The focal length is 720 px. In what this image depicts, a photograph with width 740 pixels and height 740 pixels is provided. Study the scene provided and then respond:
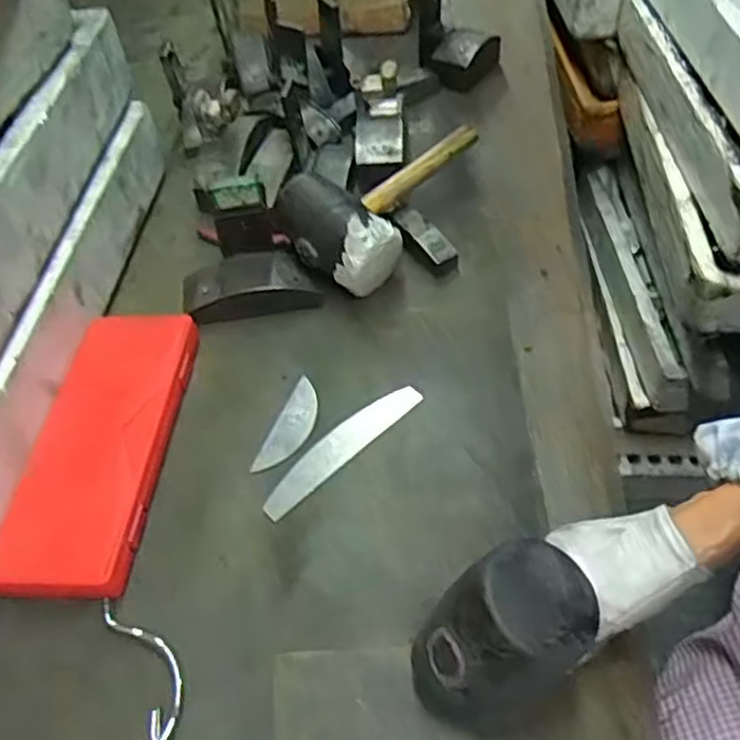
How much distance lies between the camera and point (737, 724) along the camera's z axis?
18.26 inches

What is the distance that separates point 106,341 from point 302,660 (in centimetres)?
32.6

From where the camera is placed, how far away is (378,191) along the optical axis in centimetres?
69.4

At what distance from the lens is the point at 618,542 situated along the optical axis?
0.42 metres

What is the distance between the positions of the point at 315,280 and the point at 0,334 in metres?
0.27

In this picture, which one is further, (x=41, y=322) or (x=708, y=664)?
(x=41, y=322)

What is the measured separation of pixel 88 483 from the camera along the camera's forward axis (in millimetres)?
547

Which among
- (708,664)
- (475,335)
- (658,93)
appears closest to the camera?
(708,664)

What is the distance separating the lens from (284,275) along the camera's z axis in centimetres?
66.6

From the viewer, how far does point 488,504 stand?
0.53 m

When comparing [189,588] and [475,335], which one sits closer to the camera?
[189,588]

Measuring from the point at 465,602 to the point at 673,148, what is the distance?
29.78 inches

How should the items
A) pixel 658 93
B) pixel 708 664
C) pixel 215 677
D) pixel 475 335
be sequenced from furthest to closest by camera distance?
pixel 658 93
pixel 475 335
pixel 708 664
pixel 215 677

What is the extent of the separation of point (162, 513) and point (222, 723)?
0.16 m

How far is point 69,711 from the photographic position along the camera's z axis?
0.46 meters

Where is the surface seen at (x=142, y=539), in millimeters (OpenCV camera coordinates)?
(-165, 123, 519)

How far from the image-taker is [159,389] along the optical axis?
0.60 meters

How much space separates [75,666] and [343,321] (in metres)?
0.36

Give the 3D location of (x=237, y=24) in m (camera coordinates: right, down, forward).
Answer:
(-0.188, -0.489, 1.012)

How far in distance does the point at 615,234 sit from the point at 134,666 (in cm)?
108.5

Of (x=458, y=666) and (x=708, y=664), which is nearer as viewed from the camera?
(x=458, y=666)

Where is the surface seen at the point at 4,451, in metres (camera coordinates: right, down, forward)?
(-0.263, 0.059, 0.515)

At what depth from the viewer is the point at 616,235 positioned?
1.27 metres
